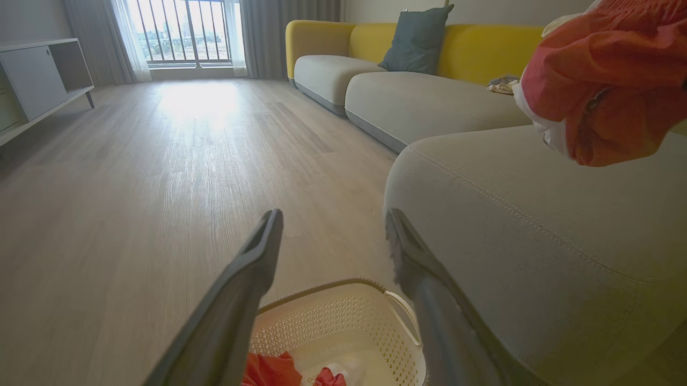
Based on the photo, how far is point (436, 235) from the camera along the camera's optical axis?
1.933 ft

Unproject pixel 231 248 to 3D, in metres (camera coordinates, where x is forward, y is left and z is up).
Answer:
(0.784, 0.327, -0.188)

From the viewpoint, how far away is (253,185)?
3.584ft

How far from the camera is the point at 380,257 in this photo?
31.49 inches

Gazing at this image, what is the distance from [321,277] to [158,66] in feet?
10.58

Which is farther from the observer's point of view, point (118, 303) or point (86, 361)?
point (118, 303)

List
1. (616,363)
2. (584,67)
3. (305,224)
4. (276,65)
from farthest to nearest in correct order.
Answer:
(276,65)
(305,224)
(616,363)
(584,67)

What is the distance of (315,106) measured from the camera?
2213 millimetres

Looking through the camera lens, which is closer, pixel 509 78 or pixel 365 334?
pixel 365 334

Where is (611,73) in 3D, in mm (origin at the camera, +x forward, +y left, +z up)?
(187, -203, 85)

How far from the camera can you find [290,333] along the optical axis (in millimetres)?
512

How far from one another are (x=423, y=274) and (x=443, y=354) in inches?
0.82

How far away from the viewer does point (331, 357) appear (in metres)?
0.53

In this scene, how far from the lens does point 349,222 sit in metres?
0.93

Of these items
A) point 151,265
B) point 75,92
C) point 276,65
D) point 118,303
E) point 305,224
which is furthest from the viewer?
point 276,65

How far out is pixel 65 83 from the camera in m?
1.59

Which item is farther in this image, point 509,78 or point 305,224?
point 509,78

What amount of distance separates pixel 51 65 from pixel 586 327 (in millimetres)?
2314

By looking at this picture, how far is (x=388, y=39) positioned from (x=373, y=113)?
1007mm

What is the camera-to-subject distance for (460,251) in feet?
1.74

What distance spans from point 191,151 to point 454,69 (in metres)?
1.56

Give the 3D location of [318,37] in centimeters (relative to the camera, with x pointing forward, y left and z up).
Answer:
(260.6, 23.0, 147.1)

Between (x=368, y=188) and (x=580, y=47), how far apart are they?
3.127ft
